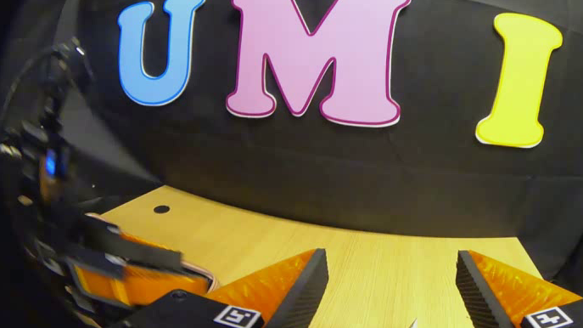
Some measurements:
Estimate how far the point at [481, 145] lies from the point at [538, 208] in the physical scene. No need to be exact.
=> About 26 cm, straight-line.
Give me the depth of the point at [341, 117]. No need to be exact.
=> Its depth is about 49 cm.
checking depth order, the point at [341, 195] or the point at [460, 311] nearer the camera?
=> That would be the point at [460, 311].
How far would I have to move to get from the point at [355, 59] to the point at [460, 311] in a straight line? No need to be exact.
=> Best guess: 55 cm.
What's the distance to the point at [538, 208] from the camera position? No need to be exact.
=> It's about 43 cm away.
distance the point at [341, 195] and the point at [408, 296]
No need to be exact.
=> ~29 cm
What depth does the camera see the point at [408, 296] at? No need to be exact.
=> I'd say 42 cm.
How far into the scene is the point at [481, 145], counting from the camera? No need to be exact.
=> It's about 42 cm away.
